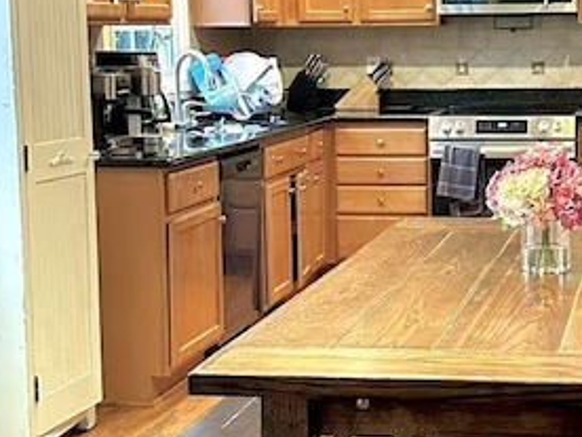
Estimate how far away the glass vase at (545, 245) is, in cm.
271.9
